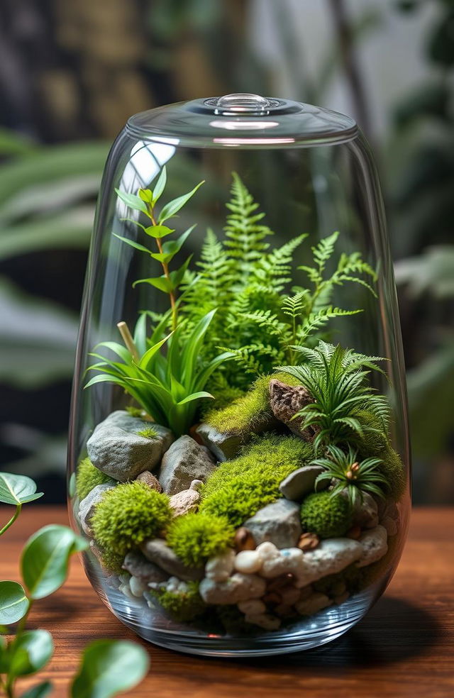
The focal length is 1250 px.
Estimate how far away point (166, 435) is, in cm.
69.8
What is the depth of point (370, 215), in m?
0.729
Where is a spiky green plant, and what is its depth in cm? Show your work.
Pixel: (338, 394)
Opposite edges: (316, 347), (360, 439)
Span in pixels = √((360 - 316)² + (439 - 347)²) = 102 px
Physical span ≈ 5.4 cm
Distance from the camera = focal length · physical span / span in pixels = 1250 · 5.4 / 102 = 66.2 cm
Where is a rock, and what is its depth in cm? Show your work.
Pixel: (126, 446)
Opposite edges: (86, 449), (171, 442)
Span in pixels = √((171 - 86)² + (449 - 442)²) = 85 px
Physical span ≈ 4.6 cm
Distance from the camera = focal length · physical span / span in pixels = 1250 · 4.6 / 85 = 67.6 cm
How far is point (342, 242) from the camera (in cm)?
75.9
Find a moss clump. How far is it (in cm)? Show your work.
Pixel: (262, 462)
Opposite edges: (203, 489), (311, 445)
Span in pixels = √((311 - 203)² + (489 - 445)²) = 117 px
Physical span ≈ 6.2 cm
Distance from the camera = focal length · physical span / span in pixels = 1250 · 6.2 / 117 = 66.2 cm
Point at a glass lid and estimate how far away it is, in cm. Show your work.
Pixel: (241, 123)
Opposite edges: (128, 123), (356, 125)
Span in pixels = √((356 - 128)² + (125 - 123)²) = 228 px
Physical span ≈ 12.5 cm
Distance from the camera = focal length · physical span / span in pixels = 1250 · 12.5 / 228 = 68.5 cm
